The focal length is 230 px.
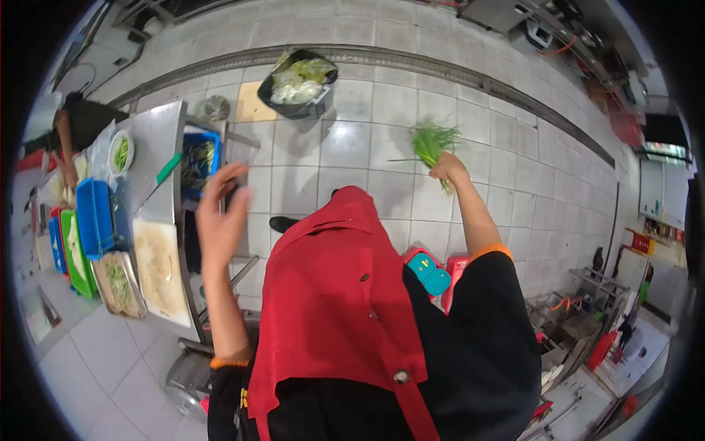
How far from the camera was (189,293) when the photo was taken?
555 mm

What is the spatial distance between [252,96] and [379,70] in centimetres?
87.7

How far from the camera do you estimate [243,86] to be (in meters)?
1.17

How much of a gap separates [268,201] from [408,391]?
1.38 m

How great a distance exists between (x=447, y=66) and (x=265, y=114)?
4.436 feet

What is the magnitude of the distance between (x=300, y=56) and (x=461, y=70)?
124.5 centimetres

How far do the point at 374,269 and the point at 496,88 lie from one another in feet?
6.23

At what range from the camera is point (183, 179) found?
72.8 centimetres

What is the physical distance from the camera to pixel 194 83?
1.10 meters

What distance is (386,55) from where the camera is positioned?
4.050ft

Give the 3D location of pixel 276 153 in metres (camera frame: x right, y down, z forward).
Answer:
(-0.511, -0.477, 1.299)

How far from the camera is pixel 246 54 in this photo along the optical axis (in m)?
1.11

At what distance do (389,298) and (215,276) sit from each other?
0.802 feet

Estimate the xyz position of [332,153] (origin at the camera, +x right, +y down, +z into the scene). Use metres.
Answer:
(-0.153, -0.460, 1.321)

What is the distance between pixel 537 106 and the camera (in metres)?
1.32

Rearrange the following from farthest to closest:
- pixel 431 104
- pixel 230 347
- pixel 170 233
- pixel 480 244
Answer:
pixel 431 104 > pixel 170 233 > pixel 480 244 > pixel 230 347

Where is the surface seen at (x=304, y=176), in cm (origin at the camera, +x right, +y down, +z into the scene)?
(-32.8, -32.2, 134.2)

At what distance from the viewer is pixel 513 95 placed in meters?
1.30

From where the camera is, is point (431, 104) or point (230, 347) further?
point (431, 104)

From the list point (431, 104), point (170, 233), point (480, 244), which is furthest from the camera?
point (431, 104)

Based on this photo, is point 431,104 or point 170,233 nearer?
point 170,233

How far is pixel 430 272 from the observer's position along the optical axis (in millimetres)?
1335
